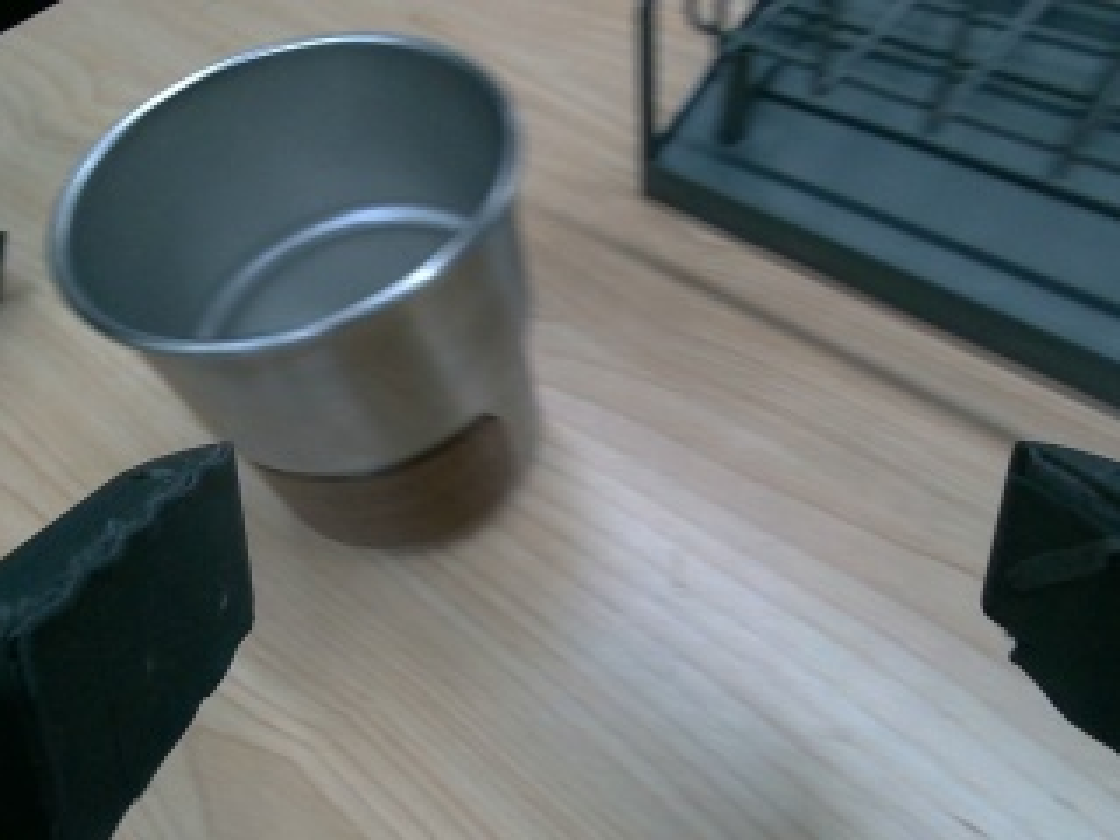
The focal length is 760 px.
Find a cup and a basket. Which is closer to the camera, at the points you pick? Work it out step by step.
Cup: pixel (309, 264), depth ≈ 16.7 cm
Basket: pixel (999, 173), depth ≈ 19.2 cm
Comparison: 16.7 < 19.2
Closer: cup
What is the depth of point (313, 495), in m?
0.15
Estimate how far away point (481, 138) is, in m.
0.14
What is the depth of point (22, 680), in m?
0.05
